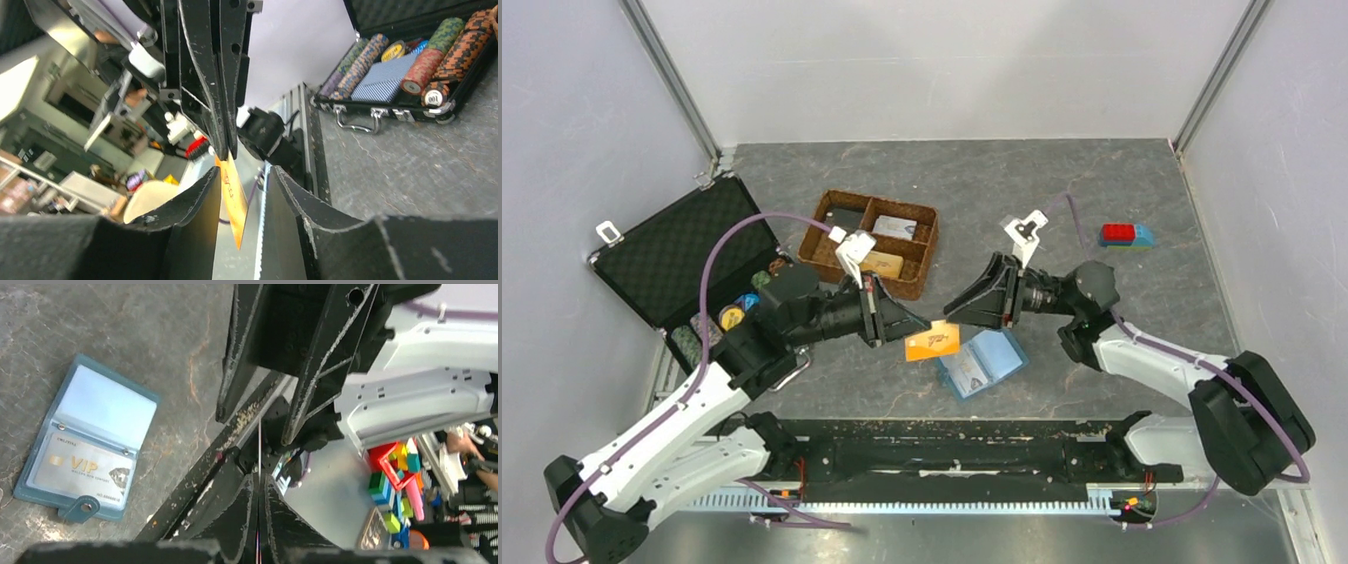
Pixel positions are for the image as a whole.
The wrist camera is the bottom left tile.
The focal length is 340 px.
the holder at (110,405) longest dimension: 162 mm
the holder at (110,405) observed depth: 366 mm
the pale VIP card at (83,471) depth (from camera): 340 mm
